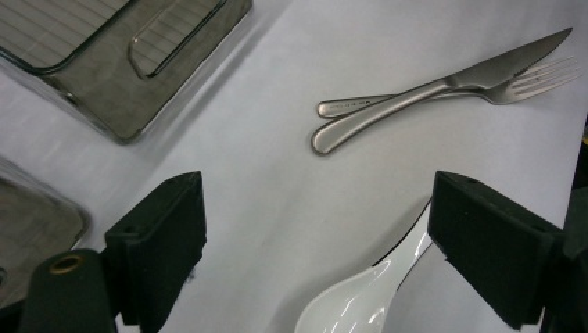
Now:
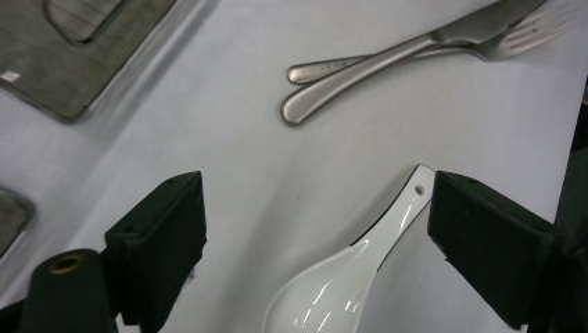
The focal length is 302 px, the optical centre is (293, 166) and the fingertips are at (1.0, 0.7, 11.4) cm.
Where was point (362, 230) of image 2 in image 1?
[383, 252]
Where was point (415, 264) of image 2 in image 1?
[430, 287]
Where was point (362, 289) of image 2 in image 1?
[384, 303]
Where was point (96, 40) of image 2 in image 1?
[157, 75]
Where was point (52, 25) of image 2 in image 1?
[129, 64]
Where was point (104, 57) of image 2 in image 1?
[158, 88]
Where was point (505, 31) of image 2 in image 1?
[511, 79]
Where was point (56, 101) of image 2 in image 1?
[118, 125]
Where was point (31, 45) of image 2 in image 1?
[110, 80]
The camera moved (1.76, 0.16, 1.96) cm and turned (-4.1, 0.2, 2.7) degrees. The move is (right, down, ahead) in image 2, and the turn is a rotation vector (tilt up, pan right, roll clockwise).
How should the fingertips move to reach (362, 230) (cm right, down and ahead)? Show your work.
Match in image 1: (383, 252)
Lens distortion: small
Corrected for the turn = (383, 252) rotated by (4.1, -0.2, -2.7) degrees = (384, 225)
Disparity in x = 384 − 362 = 22 px
Pixels from centre = 384 − 293 = 91 px
Depth = (focal length × move right − pixels from centre × move ahead) ÷ disparity = (302 × 1.76 − 91 × 1.96) ÷ 22 = (531.52 − 178.36) ÷ 22 = 353.16 ÷ 22 = 16.1 cm
Right of the camera = (x − centre x) × depth ÷ focal length = (362 − 293) × 16.1 ÷ 302 = 3.7 cm
Down from the camera = (y − centre y) × depth ÷ focal length = (230 − 166) × 16.1 ÷ 302 = 3.4 cm
From the fingertips = (right, down, depth) − fingertips = (3.7, 3.4, 16.1) − (1.0, 0.7, 11.4) = (2.7, 2.7, 4.7) cm
Between the fingers? no
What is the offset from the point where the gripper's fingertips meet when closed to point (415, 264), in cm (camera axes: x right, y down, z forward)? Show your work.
Match in image 1: (430, 287)
Lens distortion: small
Corrected for the turn = (430, 287) rotated by (4.1, -0.2, -2.7) degrees = (430, 256)
Disparity in x = 430 − 415 = 15 px
Pixels from centre = 430 − 293 = 137 px
Depth = (focal length × move right − pixels from centre × move ahead) ÷ disparity = (302 × 1.76 − 137 × 1.96) ÷ 15 = (531.52 − 268.52) ÷ 15 = 263 ÷ 15 = 17.5 cm
Right of the camera = (x − centre x) × depth ÷ focal length = (415 − 293) × 17.5 ÷ 302 = 7.1 cm
Down from the camera = (y − centre y) × depth ÷ focal length = (264 − 166) × 17.5 ÷ 302 = 5.7 cm
From the fingertips = (right, down, depth) − fingertips = (7.1, 5.7, 17.5) − (1.0, 0.7, 11.4) = (6.1, 5.0, 6.1) cm
Between the fingers? no
